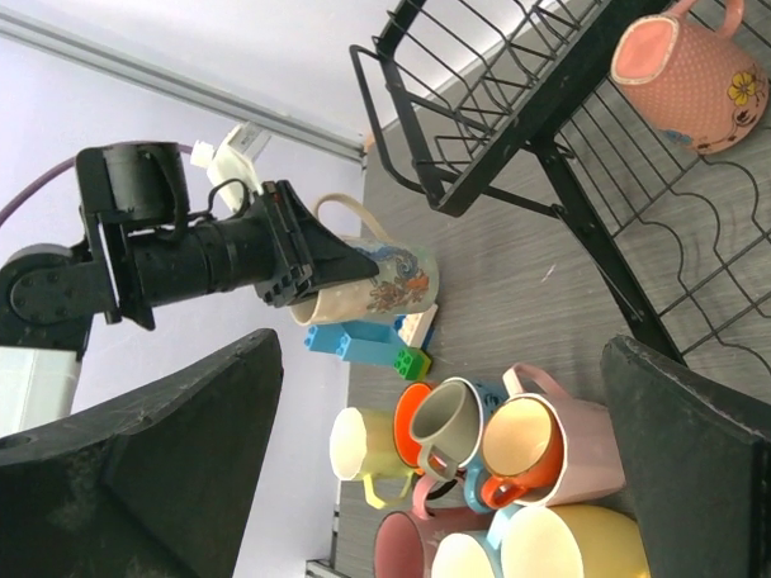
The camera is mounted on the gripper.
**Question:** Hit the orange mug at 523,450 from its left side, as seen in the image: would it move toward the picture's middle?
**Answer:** no

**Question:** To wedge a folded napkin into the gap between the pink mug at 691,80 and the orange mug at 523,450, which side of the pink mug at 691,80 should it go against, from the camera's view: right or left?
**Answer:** left

